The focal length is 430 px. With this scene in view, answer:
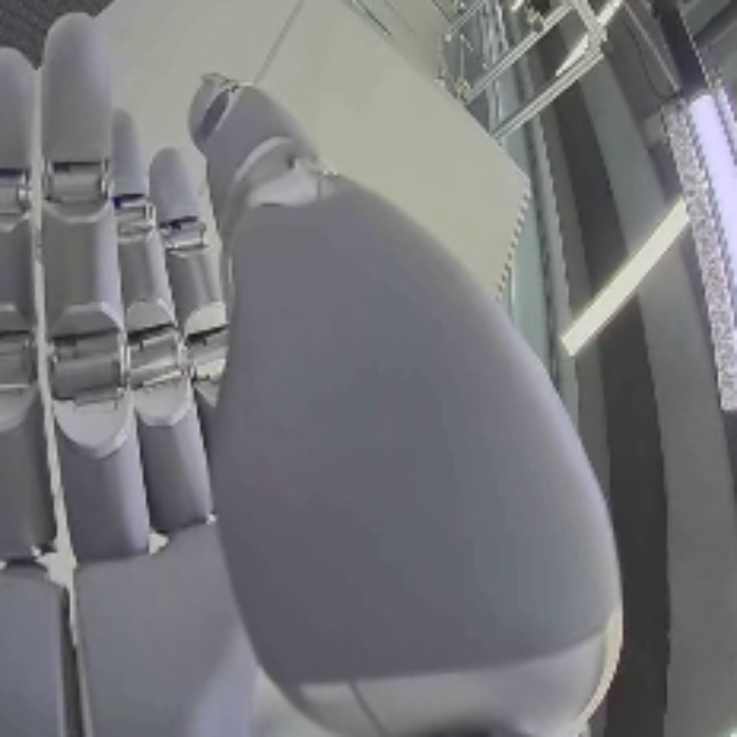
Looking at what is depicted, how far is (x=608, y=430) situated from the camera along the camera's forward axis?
6.521 ft

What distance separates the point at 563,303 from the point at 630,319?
0.366m

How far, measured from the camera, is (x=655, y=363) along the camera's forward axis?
186.4cm

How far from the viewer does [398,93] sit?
41.23 inches

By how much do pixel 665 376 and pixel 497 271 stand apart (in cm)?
114.4

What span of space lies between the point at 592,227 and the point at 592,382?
2.342ft

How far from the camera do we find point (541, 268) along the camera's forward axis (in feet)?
7.480

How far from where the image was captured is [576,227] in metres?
2.302

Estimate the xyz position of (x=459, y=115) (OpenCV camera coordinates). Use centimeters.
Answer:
(27.2, -55.5, 110.7)

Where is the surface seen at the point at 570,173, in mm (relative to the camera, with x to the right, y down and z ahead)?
(1307, -919, 2449)

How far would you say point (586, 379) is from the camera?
207.9cm

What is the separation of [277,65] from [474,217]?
0.664 meters

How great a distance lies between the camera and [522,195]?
49.77 inches

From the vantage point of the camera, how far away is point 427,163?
1114 millimetres

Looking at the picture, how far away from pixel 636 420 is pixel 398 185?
1.554 meters

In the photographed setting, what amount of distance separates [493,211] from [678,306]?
1.257 m

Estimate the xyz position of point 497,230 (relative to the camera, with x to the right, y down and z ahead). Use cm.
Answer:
(40.5, -32.7, 127.4)

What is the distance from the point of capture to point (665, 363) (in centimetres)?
181.7
